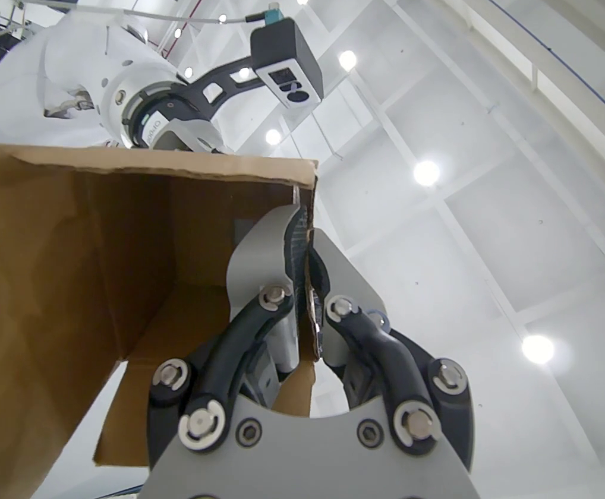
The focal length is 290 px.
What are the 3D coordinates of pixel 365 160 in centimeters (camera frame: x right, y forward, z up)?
(124.3, 552.7, 175.5)

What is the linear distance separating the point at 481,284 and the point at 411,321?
1.323m

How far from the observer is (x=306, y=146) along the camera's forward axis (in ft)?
21.378

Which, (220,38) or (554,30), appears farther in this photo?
(220,38)

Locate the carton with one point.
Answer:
(57, 270)

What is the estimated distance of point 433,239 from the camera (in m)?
4.760

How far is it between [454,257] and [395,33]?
4.345 metres

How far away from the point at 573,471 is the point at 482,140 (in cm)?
546.5

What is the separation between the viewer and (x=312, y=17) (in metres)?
5.870

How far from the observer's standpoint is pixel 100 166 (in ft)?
0.299

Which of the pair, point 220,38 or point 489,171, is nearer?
point 489,171

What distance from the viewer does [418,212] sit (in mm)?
4841

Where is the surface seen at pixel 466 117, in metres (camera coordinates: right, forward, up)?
(2.602, 4.280, 2.087)

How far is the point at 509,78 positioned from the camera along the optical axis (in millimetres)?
3873

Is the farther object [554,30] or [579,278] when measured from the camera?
[579,278]

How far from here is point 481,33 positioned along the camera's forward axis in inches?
154.53

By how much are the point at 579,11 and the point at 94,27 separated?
17.691ft

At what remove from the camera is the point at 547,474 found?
4.289m
